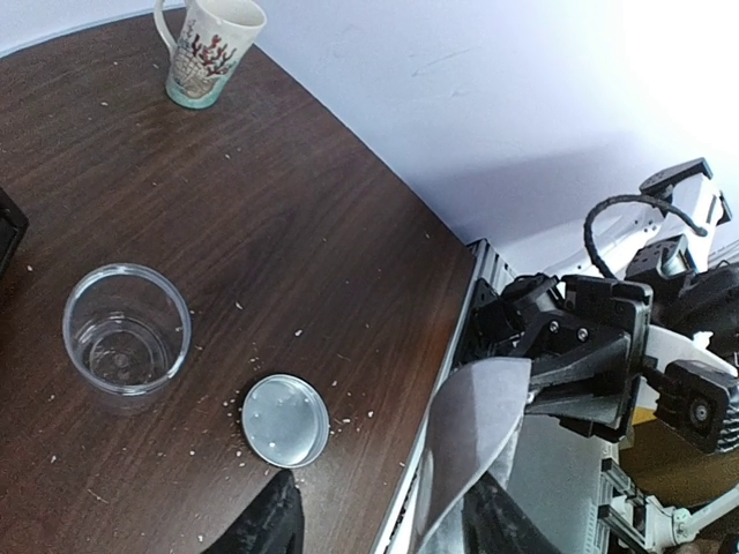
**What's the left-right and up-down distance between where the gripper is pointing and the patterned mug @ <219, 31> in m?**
Left 0.177m / up 0.202m

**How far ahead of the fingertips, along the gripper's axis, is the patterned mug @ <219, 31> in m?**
0.352m

